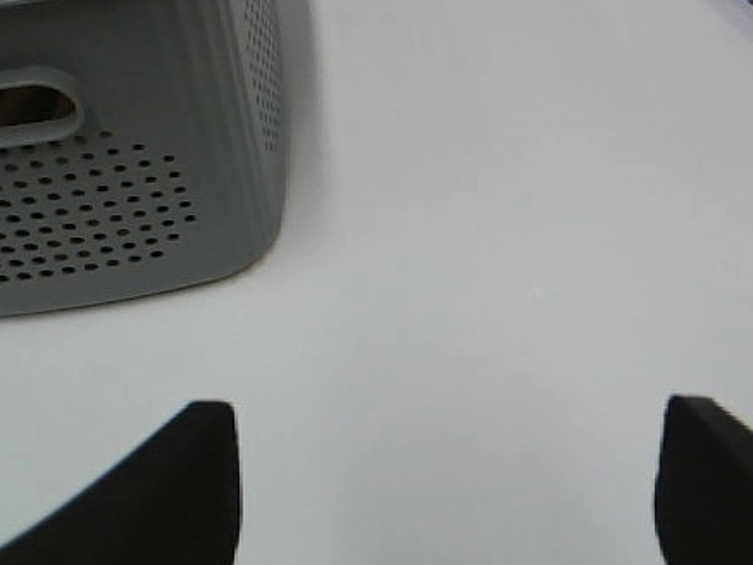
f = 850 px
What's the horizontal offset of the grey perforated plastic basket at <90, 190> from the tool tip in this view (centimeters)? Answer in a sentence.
The side offset from the fingertips to the grey perforated plastic basket at <90, 190> works out to 15.6 centimeters left.
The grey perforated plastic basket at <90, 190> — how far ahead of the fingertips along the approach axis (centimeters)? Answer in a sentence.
In the pointing direction, the distance still to close between the jaws and the grey perforated plastic basket at <90, 190> is 26.6 centimeters.
